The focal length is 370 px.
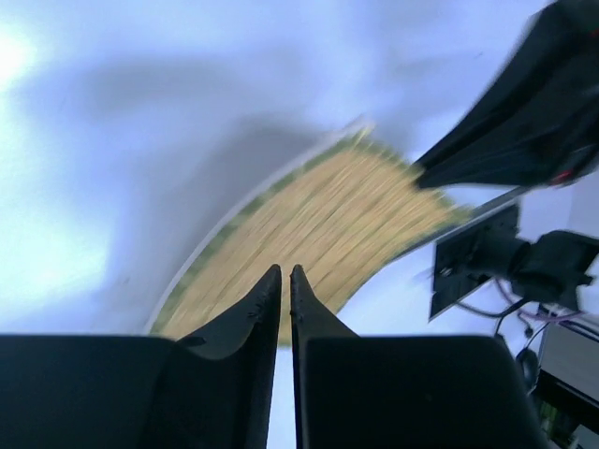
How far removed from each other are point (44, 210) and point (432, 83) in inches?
14.36

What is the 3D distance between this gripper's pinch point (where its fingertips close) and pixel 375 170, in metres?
0.121

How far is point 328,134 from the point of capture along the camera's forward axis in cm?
32.9

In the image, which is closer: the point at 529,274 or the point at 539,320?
the point at 529,274

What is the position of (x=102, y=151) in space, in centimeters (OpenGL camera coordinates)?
(-12.6, 4.9, -23.3)

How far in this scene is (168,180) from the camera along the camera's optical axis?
0.860ft

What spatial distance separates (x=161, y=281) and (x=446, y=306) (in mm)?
409

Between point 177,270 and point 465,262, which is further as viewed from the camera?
point 465,262

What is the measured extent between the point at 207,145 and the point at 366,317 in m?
0.273

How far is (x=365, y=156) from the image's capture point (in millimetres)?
229

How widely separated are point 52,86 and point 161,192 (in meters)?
0.088

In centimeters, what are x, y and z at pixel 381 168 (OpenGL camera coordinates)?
(5.4, 3.9, -24.2)

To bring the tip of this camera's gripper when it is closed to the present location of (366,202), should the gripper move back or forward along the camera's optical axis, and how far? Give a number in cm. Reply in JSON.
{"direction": "forward", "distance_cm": 11.1}

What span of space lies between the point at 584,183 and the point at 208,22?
701 mm

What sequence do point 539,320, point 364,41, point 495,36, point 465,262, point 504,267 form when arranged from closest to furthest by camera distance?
point 364,41 < point 495,36 < point 504,267 < point 465,262 < point 539,320

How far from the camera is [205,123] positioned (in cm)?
26.5

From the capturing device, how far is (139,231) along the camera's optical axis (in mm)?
262

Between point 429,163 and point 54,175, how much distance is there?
0.788ft

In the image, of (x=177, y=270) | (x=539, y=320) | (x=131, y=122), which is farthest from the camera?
(x=539, y=320)

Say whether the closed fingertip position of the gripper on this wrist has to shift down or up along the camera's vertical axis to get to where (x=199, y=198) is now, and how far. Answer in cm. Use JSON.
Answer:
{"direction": "up", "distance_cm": 3.9}

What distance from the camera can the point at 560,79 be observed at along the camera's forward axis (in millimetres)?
183

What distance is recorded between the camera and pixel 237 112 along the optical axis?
0.904ft

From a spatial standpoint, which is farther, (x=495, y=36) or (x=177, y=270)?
(x=495, y=36)

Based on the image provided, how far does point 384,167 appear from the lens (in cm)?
24.3

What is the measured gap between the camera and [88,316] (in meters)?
0.260

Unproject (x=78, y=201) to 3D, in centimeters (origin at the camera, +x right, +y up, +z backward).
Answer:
(-14.2, 1.7, -23.4)

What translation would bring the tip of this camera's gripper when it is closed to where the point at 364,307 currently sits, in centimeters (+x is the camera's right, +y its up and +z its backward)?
(8.1, -7.5, -27.4)
